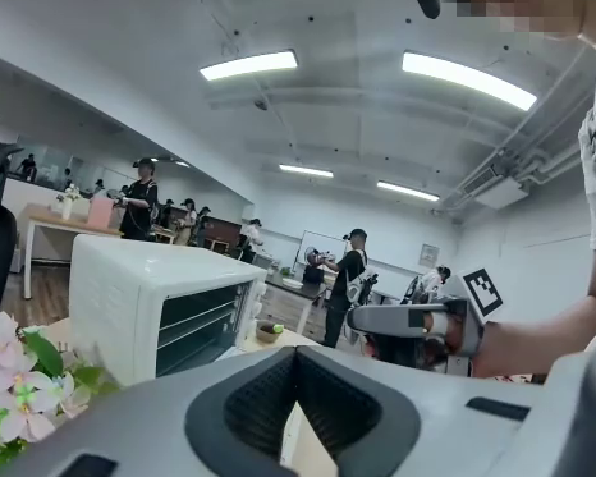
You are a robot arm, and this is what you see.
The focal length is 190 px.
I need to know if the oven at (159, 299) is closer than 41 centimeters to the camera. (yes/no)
yes
